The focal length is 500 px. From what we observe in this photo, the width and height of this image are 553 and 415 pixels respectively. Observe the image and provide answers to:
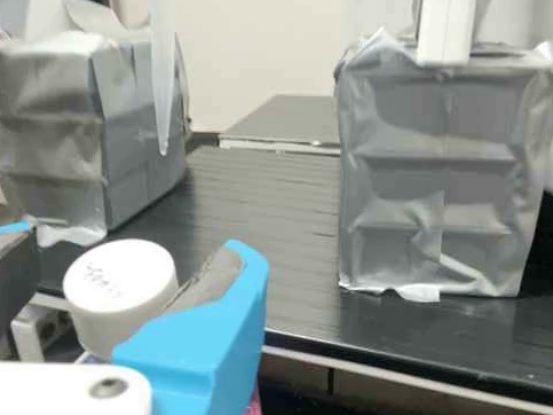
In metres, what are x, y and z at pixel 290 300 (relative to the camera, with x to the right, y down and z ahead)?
(0.007, 0.045, 0.242)

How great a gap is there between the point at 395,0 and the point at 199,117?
783 mm

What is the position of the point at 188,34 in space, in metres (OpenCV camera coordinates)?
(-0.187, -0.366, 1.060)

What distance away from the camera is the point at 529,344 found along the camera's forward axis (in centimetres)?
20.9

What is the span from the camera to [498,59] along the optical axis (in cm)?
20.8

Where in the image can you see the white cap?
(116,289)

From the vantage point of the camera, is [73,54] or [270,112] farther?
[270,112]

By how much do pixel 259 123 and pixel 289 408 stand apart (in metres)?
0.309

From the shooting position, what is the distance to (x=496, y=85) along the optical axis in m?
0.205

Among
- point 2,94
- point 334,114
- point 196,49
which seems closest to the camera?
point 2,94

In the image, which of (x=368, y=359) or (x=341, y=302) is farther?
(x=341, y=302)

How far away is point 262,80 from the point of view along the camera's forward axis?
1.047 meters

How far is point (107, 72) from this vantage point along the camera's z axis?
0.286 metres

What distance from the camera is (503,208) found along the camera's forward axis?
0.224m

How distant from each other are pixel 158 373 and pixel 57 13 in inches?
12.60

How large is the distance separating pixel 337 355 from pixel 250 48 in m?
0.908

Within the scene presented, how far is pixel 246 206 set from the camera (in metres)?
0.344

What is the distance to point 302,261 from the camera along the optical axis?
0.276 m
